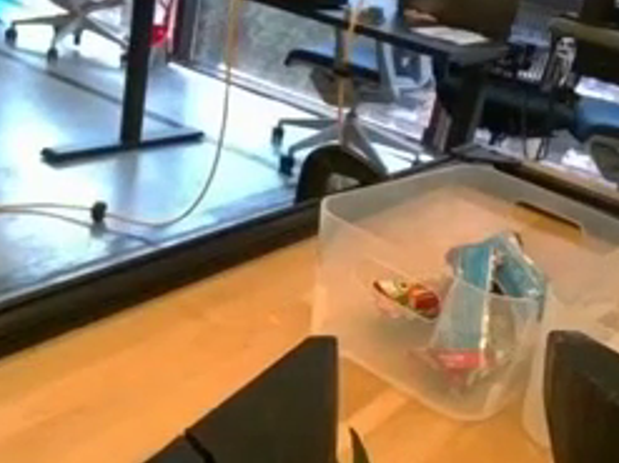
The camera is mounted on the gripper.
Relative to the camera, is the spot at pixel (176, 171) nearer than the spot at pixel (504, 239)? True or false?
False.

What's the depth to the spot at pixel (472, 103) in m?
The camera is 2.291 m from the spot at pixel (472, 103).

Give me the depth of the spot at pixel (414, 133). Report lengths in m.
Roughly 3.127 m from the viewpoint.

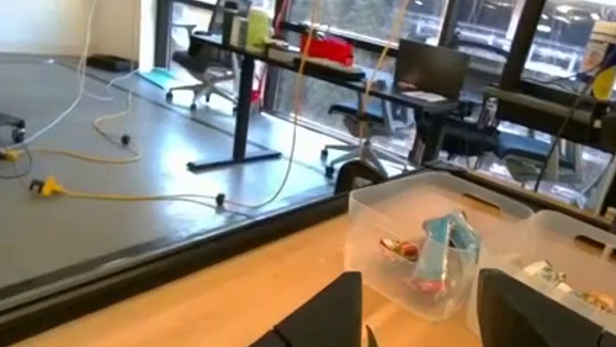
Relative to the camera, is the spot at pixel (160, 241) nearer than the spot at pixel (99, 72)? True or false?
True.

What's the depth to the spot at pixel (367, 83) in m?
The camera is 2.103 m from the spot at pixel (367, 83).

Give me the depth of the spot at pixel (182, 3). Report lengths in m.
Roughly 4.139 m from the viewpoint.

